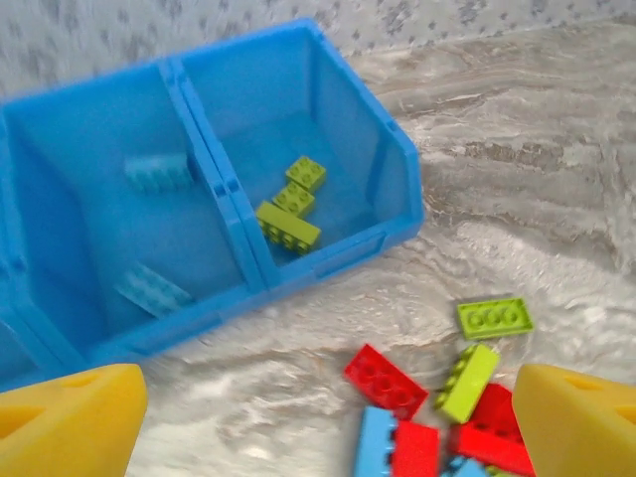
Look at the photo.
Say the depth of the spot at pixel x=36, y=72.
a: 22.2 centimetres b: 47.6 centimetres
b

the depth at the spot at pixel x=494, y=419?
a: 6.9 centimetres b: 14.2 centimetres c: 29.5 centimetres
c

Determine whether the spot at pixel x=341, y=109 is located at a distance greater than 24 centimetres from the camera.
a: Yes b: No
a

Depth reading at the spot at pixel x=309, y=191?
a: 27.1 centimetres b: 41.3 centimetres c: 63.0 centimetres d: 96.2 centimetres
b

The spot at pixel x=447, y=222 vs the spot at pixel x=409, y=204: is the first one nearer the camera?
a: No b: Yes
a

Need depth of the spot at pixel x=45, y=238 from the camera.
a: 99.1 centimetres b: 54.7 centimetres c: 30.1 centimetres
c

